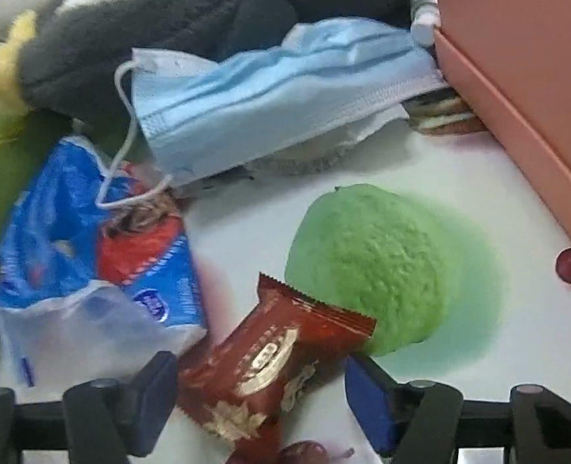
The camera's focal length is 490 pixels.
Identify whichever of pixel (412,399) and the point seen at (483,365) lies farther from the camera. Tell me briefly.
Looks like the point seen at (483,365).
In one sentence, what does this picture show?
It shows a close-up of a robot or hand-held gripper over a pale surface scattered with assorted items, including a shiny brownish-red wrapped item, a rounded green object and a light blue face mask.
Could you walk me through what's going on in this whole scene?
A pale surface is cluttered with a light blue face mask, a shiny brownish-red wrapped item, a rounded green object and a crumpled blue and red package. Dark gripper fingers reach in from the bottom edge, near the brownish-red item. Something dark and plush-looking sits at the back, and a pinkish-brown object rises at the right.
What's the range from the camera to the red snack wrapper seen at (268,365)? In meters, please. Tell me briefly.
About 0.147 m.
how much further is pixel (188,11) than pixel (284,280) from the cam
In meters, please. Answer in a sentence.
My estimate is 0.037 m.
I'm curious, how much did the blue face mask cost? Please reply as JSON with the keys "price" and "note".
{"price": null, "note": "The photo doesn't show what the mask cost, so I can't tell."}
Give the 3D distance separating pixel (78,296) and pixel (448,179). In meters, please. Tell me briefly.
0.176 m or so.
